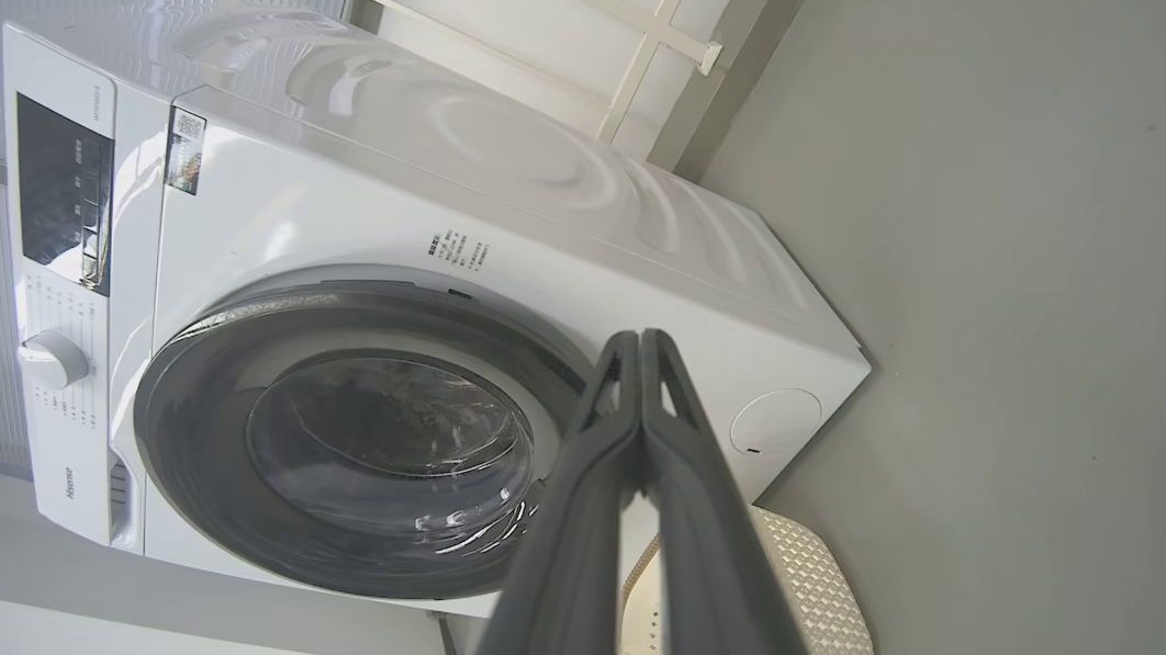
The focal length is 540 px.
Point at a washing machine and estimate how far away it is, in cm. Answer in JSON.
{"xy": [343, 258], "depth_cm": 43.1}
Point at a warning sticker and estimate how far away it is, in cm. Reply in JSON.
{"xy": [187, 124], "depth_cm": 37.2}
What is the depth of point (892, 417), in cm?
54.7
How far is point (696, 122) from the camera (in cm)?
113.6
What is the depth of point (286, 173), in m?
0.393
